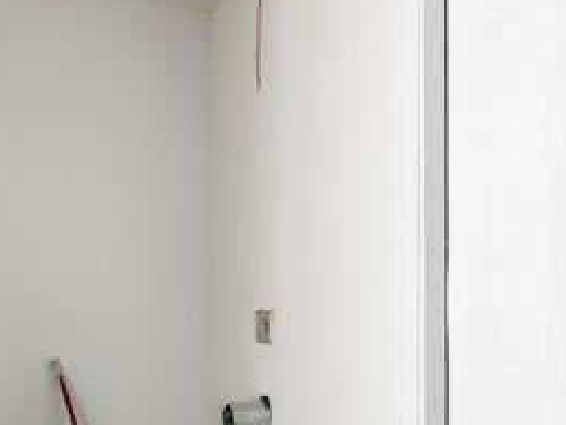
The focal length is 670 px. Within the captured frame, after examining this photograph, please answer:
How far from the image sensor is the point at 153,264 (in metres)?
2.76

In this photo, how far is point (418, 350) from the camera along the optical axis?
5.28 feet

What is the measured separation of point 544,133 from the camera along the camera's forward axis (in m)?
1.43

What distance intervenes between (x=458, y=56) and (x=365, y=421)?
960 mm

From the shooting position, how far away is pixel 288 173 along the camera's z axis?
228cm

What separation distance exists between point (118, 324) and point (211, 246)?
0.51 meters

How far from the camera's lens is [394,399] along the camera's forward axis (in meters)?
1.69

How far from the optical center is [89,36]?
2.75 metres

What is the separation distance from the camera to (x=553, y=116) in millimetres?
1408

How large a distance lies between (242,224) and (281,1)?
0.80 metres

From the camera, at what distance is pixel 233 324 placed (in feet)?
8.62

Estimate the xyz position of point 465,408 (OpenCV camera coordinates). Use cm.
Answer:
(43, 47, 156)

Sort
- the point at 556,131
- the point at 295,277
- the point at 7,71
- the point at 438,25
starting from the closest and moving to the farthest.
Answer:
the point at 556,131, the point at 438,25, the point at 295,277, the point at 7,71

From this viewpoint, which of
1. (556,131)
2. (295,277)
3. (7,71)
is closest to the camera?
(556,131)

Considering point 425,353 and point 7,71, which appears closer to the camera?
point 425,353

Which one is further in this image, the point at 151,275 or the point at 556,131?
the point at 151,275

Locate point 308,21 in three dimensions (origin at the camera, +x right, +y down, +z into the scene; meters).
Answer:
(0.07, -0.59, 2.21)

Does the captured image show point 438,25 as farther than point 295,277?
No

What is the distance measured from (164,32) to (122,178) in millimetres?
645

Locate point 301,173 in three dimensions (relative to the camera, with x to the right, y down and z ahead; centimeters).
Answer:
(6, -11, 220)

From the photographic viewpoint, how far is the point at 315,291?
2.07 metres

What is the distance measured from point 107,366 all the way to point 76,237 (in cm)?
52

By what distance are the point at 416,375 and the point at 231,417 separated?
2.88 ft
